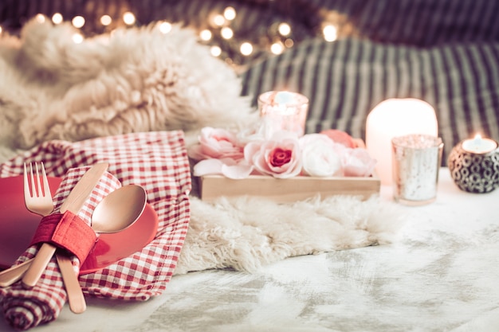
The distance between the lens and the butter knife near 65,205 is 3.8 ft.
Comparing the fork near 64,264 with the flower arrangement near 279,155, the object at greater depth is the flower arrangement.
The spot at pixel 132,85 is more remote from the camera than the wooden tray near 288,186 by 0.7 ft.
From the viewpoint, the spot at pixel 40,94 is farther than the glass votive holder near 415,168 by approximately 0.9 ft.
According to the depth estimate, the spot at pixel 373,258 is 4.1 ft from the camera.
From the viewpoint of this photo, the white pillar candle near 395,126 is 4.7 ft away.
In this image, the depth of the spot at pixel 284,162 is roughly 4.4 ft.
